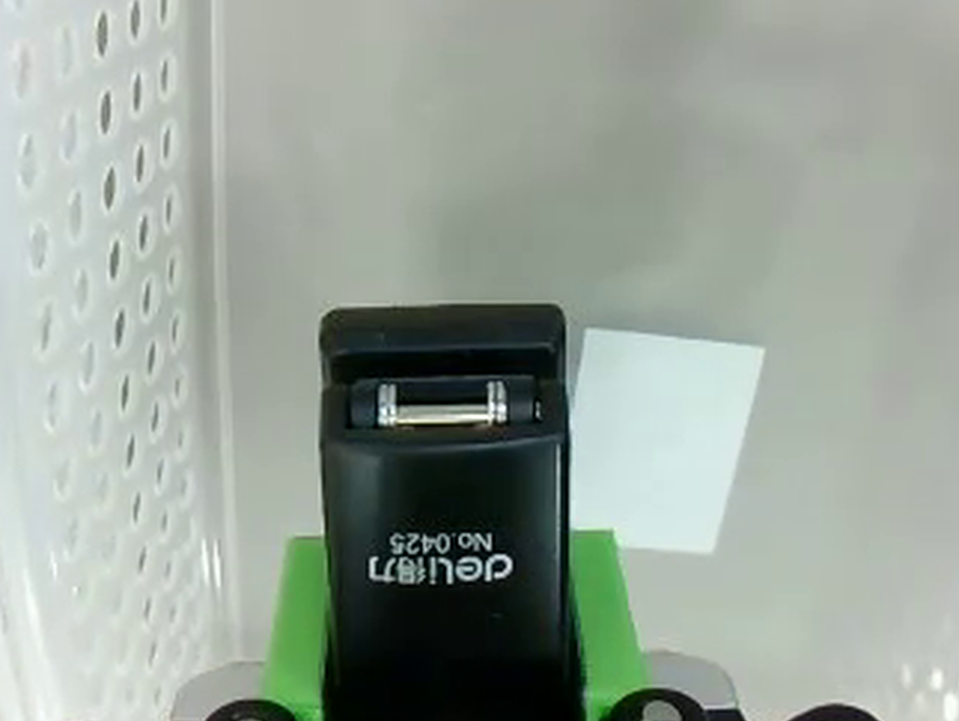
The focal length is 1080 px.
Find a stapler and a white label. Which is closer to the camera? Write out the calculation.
Stapler: at (445, 677), depth ~ 11.4 cm
White label: at (668, 436), depth ~ 21.0 cm
Depths: 11.4 < 21.0
Answer: stapler
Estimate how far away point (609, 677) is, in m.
0.112
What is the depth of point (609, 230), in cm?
19.4
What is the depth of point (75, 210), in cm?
15.0
